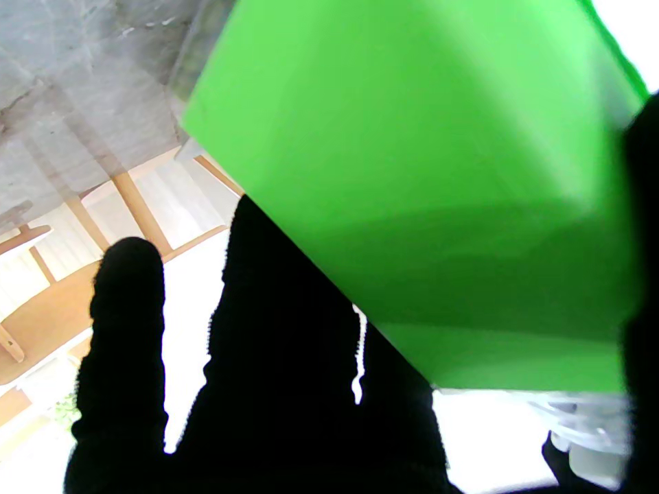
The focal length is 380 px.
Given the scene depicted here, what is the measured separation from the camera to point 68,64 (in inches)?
6.41

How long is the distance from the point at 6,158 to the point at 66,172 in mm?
94

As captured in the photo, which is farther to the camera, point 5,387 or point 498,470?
point 498,470

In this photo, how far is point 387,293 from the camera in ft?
0.286

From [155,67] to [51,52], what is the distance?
0.078 meters

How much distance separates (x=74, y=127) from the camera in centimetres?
22.8

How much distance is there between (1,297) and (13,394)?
0.305 ft

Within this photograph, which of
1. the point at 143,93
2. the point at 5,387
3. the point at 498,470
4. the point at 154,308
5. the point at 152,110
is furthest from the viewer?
the point at 498,470

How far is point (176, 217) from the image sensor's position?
0.425 metres

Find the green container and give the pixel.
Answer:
(428, 184)

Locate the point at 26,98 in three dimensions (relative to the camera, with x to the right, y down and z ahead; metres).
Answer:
(-0.142, -0.070, 0.167)

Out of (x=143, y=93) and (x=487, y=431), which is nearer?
(x=143, y=93)

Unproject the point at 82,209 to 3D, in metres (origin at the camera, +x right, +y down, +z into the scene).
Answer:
(-0.267, -0.040, 0.389)

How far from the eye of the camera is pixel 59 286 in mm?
360

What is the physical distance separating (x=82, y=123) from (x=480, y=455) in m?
0.594

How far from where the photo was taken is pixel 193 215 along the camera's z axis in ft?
1.420

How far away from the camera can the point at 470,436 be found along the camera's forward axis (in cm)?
51.9

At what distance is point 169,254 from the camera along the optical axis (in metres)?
0.407
